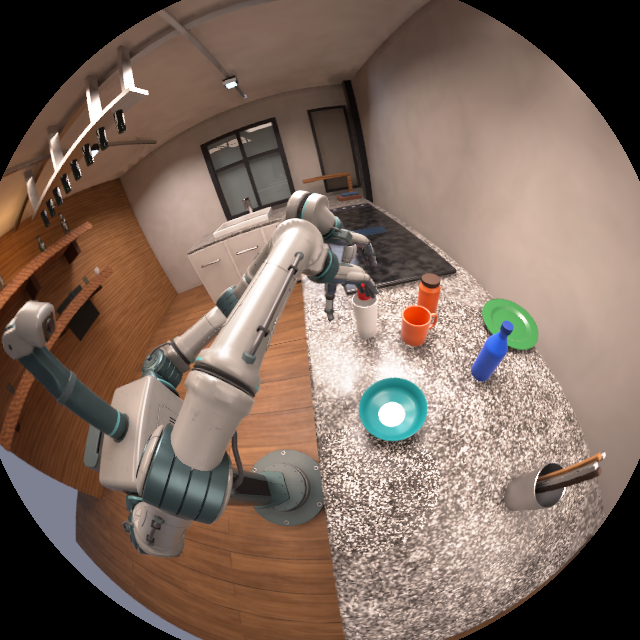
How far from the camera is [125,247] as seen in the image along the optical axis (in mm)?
2141

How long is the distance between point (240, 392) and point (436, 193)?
1742 millimetres

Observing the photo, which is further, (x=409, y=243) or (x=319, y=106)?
(x=319, y=106)

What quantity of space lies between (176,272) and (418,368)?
13.446ft

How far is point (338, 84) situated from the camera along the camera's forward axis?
153.6cm

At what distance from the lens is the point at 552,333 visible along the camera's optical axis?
1.751 ft

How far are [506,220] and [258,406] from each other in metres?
2.06

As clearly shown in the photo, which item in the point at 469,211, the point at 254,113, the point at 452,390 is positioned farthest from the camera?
the point at 254,113

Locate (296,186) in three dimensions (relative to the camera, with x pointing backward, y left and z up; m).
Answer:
(-2.600, 0.339, 1.927)

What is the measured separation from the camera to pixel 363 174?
2.41 m

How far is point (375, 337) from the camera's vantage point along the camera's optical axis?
667 mm

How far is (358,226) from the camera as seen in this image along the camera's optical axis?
134.4 centimetres

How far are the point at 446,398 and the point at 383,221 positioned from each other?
128.2 cm

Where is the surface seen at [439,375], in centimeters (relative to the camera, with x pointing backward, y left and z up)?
(-51.4, -33.8, -15.7)

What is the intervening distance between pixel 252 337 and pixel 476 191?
1.38m

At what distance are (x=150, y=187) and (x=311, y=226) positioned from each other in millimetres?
3783

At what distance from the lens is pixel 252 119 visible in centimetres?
180.8

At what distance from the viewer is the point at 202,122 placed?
1.66m

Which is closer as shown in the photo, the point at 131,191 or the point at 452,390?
the point at 452,390

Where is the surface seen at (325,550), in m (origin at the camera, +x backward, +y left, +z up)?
(-0.689, -0.032, -1.344)

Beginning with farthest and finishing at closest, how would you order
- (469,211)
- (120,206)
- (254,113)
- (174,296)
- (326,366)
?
(174,296) → (120,206) → (254,113) → (469,211) → (326,366)

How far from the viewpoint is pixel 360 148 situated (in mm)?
2143
